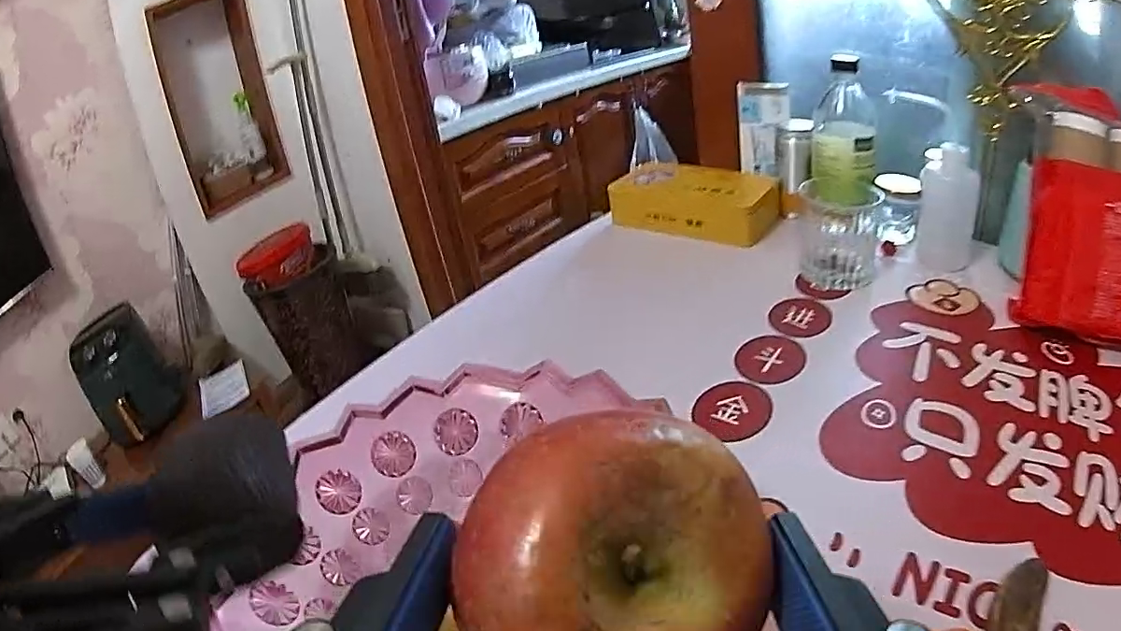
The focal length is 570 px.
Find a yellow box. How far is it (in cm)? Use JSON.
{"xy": [697, 202], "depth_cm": 60.0}
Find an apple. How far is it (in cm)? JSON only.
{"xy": [614, 544], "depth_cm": 10.0}
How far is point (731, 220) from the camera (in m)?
0.59
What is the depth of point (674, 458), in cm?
10.9
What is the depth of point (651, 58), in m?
1.83
